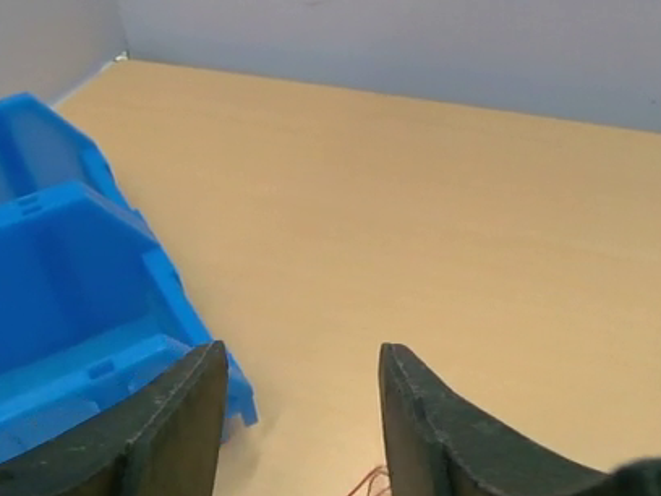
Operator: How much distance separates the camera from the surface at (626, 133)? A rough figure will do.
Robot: 24 in
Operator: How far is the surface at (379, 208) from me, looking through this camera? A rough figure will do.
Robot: 21 in
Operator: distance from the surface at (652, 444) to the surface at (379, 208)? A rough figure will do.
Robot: 11 in
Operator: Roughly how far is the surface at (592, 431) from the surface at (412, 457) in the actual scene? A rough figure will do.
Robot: 13 in
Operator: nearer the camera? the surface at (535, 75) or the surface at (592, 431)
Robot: The surface at (592, 431)
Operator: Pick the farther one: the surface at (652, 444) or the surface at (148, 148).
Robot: The surface at (148, 148)
